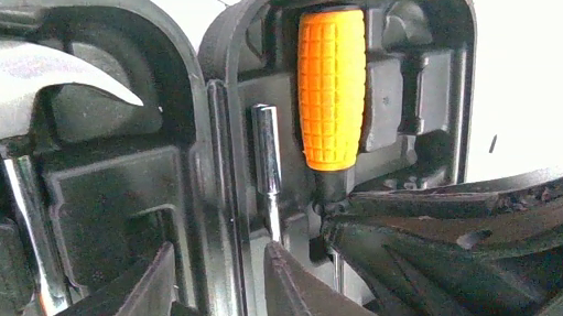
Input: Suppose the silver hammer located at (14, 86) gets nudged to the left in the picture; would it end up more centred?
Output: No
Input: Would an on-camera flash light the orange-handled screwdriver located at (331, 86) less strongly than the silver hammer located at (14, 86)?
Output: Yes
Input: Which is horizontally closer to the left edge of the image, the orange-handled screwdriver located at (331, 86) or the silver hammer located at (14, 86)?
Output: The silver hammer
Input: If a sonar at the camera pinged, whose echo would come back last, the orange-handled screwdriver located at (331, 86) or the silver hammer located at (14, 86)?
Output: The orange-handled screwdriver
